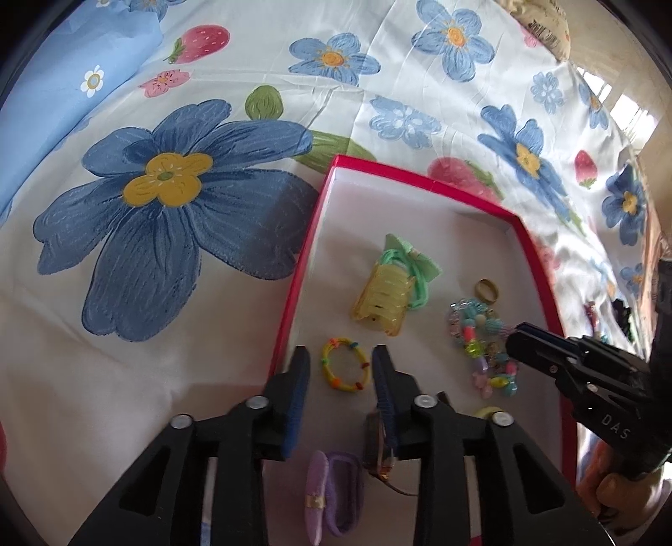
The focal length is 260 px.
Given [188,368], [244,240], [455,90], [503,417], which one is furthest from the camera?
[455,90]

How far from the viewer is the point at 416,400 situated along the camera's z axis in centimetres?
7.7

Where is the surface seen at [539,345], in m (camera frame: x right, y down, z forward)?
(0.126, 0.036, 0.126)

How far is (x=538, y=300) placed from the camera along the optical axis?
188 millimetres

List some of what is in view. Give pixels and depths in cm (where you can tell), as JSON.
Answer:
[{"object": "wristwatch", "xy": [378, 444], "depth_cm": 10.7}, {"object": "small yellow beaded band", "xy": [347, 370]}, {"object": "blue pillow", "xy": [62, 96]}, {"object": "red-rimmed box", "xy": [294, 295], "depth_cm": 13.4}, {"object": "gold ring", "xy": [486, 290]}, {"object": "purple hair tie", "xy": [331, 491]}]

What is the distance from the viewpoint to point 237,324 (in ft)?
0.439

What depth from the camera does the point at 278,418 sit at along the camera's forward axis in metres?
0.070

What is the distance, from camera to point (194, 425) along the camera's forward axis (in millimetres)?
62

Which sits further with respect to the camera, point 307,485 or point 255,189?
point 255,189

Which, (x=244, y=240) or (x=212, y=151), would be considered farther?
(x=212, y=151)

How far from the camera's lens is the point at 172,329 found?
12.0 cm

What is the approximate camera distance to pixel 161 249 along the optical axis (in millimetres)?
142

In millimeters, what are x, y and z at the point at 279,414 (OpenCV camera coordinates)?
(-19, 39, 71)

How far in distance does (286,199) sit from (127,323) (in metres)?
0.142

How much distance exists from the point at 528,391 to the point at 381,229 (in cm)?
17.9

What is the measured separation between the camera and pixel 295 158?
0.703ft

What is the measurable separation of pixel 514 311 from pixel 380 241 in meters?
0.135

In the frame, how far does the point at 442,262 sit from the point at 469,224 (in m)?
0.074
